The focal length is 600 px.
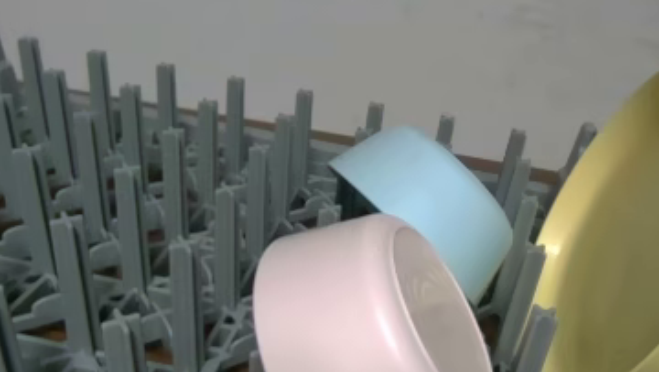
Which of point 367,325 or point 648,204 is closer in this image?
point 367,325

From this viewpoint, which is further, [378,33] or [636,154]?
[378,33]

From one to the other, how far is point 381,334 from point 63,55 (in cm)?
55.5

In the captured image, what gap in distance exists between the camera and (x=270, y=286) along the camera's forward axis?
0.211 metres

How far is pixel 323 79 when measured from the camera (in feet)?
1.972

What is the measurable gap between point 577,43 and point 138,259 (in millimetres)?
431

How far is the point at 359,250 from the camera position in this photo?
0.689 ft

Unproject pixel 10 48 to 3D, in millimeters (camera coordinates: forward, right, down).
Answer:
(641, -313, -134)

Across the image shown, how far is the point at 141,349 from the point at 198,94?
1.433 feet

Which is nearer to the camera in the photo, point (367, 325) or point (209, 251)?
point (367, 325)

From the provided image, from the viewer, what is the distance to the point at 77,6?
0.612 metres

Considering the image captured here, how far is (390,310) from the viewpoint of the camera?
0.633ft

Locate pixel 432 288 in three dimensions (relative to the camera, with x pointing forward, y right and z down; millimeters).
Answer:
(230, 41, 41)

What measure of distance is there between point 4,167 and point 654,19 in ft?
1.750

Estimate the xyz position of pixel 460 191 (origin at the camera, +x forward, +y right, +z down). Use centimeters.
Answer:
(29.4, 6.6, 0.3)

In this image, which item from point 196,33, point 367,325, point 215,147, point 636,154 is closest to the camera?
point 367,325

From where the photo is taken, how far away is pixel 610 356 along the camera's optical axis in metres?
0.257

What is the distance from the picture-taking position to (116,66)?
0.633 m

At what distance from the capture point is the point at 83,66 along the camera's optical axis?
0.639 m

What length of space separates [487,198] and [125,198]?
0.612 ft

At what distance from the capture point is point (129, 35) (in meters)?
0.616

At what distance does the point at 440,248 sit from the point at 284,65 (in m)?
0.361

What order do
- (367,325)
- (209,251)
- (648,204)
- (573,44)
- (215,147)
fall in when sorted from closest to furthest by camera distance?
(367,325) < (648,204) < (209,251) < (215,147) < (573,44)
